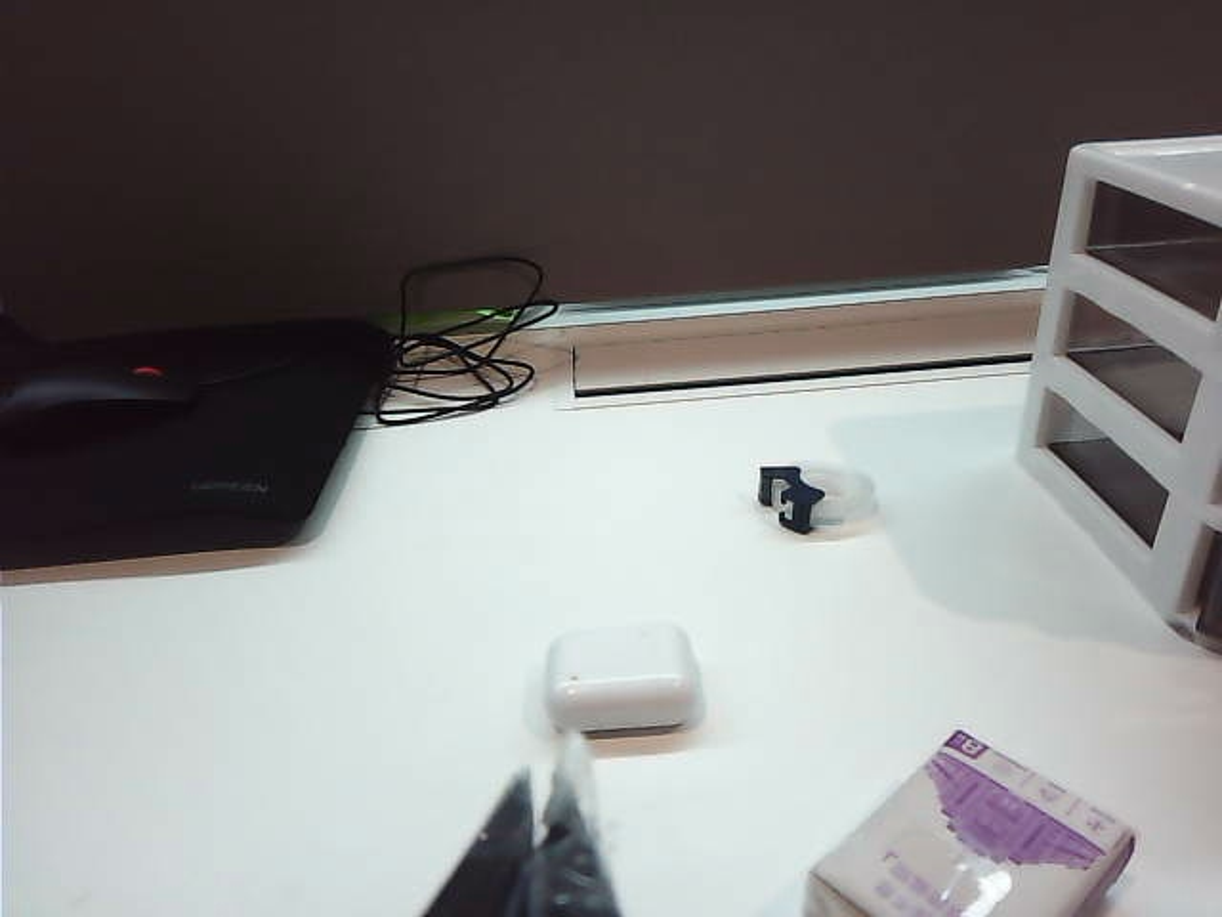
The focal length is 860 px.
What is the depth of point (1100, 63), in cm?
59.0
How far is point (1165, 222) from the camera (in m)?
0.331
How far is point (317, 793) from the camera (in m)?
0.296
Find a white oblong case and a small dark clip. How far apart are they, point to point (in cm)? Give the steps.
White oblong case: at (623, 679), depth ≈ 30.6 cm
Small dark clip: at (810, 497), depth ≈ 41.4 cm
Gap across the image ≈ 10.7 cm
Depth gap = 41.4 - 30.6 = 10.8 cm
Total distance = √(gap across the image² + depth gap²) = √(10.7² + 10.8²) = 15.2 cm
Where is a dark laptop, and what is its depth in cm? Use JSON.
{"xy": [170, 449], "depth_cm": 47.4}
